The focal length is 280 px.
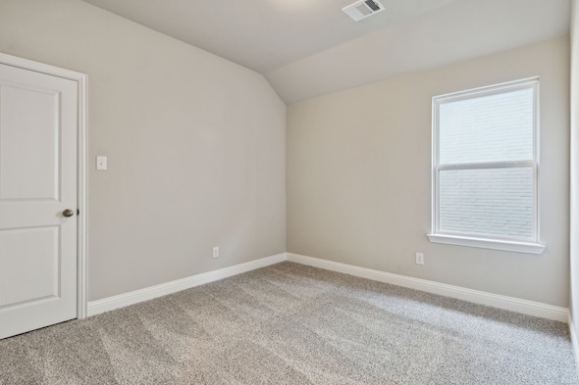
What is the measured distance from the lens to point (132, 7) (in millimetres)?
2535

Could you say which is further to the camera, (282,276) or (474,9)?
(282,276)

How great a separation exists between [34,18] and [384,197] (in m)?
3.60

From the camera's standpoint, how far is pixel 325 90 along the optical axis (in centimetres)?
380

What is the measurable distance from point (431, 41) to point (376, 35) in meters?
0.53

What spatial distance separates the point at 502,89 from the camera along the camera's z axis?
101 inches

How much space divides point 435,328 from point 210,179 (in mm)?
2725

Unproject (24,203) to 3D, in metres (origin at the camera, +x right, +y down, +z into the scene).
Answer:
(-2.04, 0.08, 2.24)

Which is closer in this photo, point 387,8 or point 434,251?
point 387,8

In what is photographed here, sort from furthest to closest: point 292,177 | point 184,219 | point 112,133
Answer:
point 292,177 → point 184,219 → point 112,133

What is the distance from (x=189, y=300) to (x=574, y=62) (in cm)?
372

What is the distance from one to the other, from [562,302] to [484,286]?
55 centimetres

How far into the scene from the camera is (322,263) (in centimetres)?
396

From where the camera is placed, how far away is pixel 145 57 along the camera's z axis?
9.36ft

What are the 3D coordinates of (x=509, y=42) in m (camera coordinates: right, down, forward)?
(1.96, -1.33, 2.44)

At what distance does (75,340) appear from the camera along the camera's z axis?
6.98ft

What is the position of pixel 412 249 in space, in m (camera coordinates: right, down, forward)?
(1.38, 0.64, 3.13)

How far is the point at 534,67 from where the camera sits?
2.39 metres

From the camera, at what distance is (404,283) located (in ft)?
10.4

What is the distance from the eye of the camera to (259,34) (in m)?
2.96

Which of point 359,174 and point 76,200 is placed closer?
point 76,200

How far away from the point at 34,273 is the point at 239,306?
1652 mm

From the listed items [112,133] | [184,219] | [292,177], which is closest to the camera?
[112,133]
